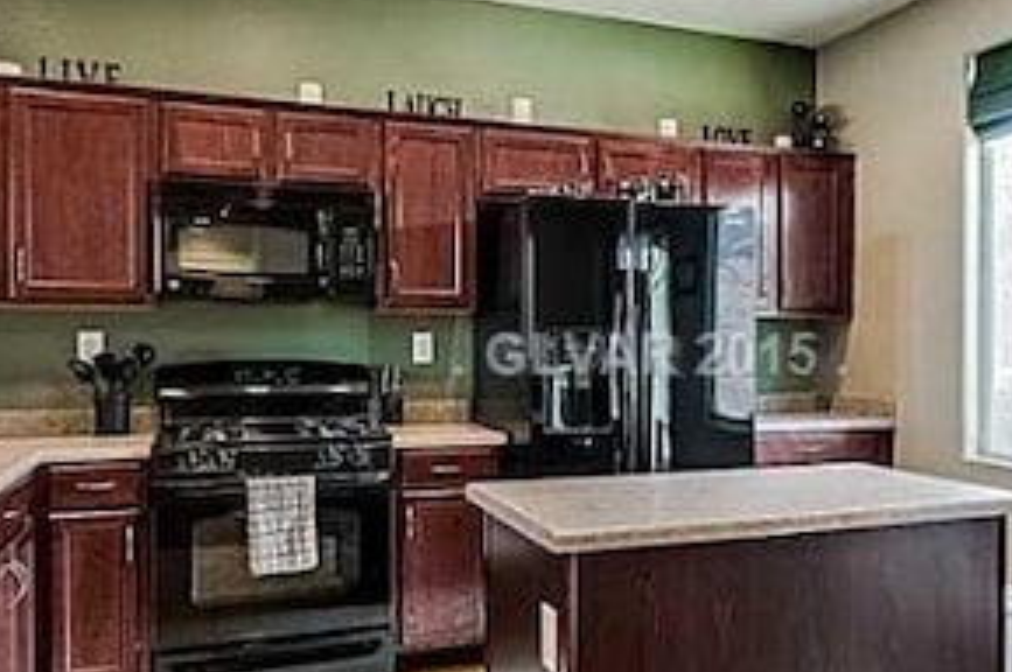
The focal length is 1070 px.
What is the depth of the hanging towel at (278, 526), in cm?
371.1
